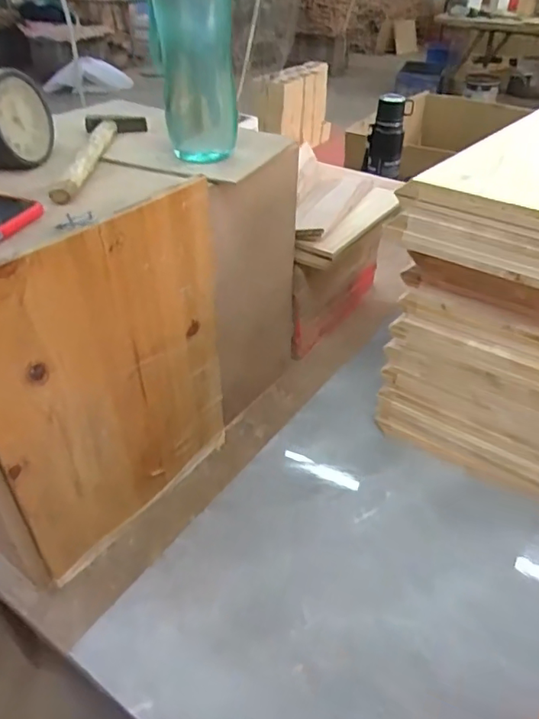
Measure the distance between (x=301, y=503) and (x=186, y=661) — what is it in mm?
224

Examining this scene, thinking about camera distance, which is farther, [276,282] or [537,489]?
[276,282]

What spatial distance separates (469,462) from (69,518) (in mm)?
489

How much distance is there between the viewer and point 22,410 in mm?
456

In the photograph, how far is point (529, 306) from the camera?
57.2 centimetres

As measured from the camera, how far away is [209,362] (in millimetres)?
659

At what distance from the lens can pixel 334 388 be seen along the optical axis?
0.82 meters

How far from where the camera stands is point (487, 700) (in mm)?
508

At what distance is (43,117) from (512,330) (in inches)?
22.71

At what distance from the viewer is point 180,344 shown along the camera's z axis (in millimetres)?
593

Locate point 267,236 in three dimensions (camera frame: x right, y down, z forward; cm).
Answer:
(-0.2, -15.3, 65.7)

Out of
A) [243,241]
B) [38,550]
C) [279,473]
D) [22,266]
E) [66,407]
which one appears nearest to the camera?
[22,266]

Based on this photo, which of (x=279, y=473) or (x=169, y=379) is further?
(x=279, y=473)

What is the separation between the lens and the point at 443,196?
0.53m

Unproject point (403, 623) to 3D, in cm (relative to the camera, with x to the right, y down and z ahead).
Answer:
(13.9, 27.3, 54.6)

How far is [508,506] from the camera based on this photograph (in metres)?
0.69

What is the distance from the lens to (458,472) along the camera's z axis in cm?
69.1

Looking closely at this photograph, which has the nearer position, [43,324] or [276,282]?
[43,324]

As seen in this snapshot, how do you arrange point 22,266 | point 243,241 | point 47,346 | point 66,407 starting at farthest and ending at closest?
point 243,241
point 66,407
point 47,346
point 22,266

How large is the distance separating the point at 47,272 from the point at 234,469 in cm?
41.2

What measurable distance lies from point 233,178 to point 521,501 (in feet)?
1.78

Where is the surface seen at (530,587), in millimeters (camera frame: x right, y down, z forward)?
(287, 251, 581)

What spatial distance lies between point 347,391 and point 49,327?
0.49 m
